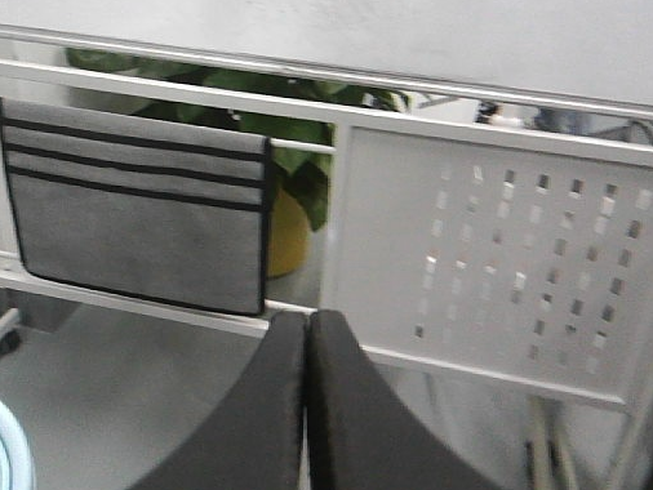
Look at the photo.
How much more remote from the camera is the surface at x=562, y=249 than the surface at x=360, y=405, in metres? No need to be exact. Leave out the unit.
0.75
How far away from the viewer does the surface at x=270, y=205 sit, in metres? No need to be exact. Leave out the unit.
0.88
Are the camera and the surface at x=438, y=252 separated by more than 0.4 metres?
Yes
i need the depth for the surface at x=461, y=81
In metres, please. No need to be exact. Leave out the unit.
0.75
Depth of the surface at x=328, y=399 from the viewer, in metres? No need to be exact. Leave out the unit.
0.09
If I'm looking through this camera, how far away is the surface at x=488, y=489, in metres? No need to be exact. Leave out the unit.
0.07
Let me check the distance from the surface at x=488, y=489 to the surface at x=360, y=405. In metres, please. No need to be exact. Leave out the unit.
0.02
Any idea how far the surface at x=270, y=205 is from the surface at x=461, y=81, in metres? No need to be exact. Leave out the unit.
0.30
